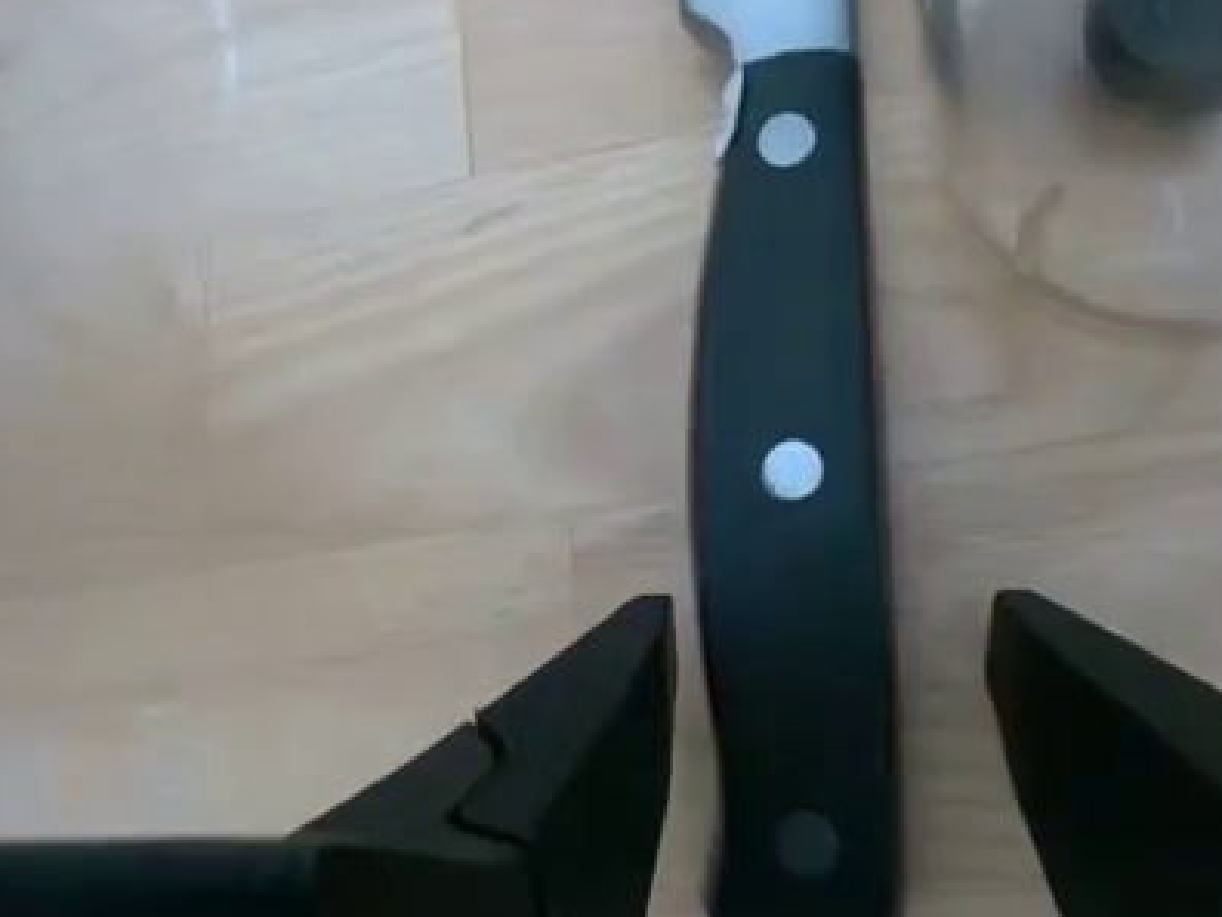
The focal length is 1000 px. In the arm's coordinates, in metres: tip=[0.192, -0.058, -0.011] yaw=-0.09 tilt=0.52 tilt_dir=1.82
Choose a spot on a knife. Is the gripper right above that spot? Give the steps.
Knife: pixel (788, 612)
Where the gripper would land: (825, 626)
Error right in the image ≈ -0.003 m
Error up in the image ≈ 0.002 m
Image right, in the arm's axes = (cos(yaw), sin(yaw)) = (cos(-0.09), sin(-0.09)) = (0.996, -0.090)
Image up, in the arm's axes = (-sin(yaw), cos(yaw)) = (0.090, 0.996)
Move = error right × image right + error up × image up = -0.003 × (0.996, -0.090) + 0.002 × (0.090, 0.996) = (-0.003, 0.002) m
Target = tip + move = (0.192, -0.058) + (-0.003, 0.002) = (0.189, -0.056) m
Length of the move = √((-0.003)² + 0.002²) = 0.004 m
Lined up (within 0.02 m)? 0.004 < 0.02, so yes
